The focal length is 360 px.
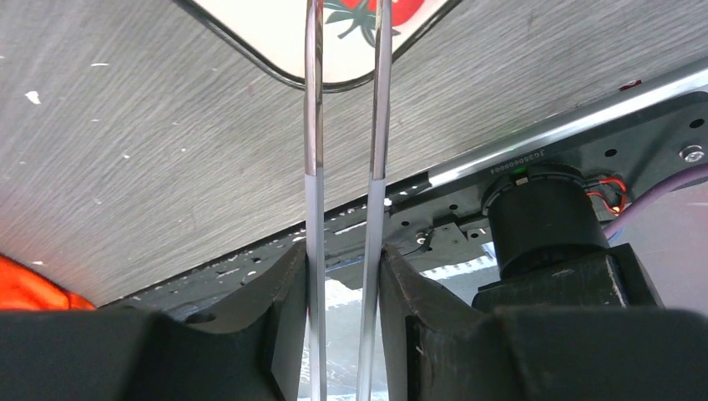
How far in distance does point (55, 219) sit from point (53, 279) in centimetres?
16.1

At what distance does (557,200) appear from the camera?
210mm

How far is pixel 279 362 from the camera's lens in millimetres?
87

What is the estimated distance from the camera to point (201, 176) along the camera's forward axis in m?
0.28

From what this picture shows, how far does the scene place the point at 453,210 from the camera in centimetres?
27.2

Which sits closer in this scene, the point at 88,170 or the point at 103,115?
the point at 103,115

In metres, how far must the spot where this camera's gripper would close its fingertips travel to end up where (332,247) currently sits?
0.19

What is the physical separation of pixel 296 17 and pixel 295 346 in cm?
14.9

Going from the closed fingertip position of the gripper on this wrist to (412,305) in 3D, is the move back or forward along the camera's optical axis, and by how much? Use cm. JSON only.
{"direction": "back", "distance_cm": 6.8}

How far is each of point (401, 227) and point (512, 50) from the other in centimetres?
15.2

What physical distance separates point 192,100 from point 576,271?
231 mm

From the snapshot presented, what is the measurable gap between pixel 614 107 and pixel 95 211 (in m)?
0.41

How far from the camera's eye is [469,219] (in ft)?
0.91

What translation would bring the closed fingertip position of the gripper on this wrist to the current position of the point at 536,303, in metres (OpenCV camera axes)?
(0.087, 0.026, 0.011)

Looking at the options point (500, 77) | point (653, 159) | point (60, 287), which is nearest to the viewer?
point (500, 77)

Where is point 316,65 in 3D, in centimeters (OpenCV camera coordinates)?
(-1.0, -4.4, 11.5)

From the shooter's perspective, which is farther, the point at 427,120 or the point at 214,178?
the point at 214,178

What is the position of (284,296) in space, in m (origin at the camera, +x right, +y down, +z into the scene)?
(-0.017, 0.023, 0.092)

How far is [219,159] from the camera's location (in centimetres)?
26.4

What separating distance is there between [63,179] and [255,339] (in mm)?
324

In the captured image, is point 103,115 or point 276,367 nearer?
point 276,367

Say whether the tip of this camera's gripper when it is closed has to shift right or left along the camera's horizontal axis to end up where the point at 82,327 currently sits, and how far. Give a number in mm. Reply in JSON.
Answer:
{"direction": "left", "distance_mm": 22}

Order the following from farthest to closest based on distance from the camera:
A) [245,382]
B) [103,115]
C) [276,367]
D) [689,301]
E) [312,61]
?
[689,301]
[103,115]
[312,61]
[276,367]
[245,382]

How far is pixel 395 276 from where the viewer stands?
10.4cm

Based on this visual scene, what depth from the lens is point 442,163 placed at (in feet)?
0.81

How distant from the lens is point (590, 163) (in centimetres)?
22.4

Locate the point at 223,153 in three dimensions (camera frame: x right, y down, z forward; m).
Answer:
(-0.090, -0.037, 0.258)
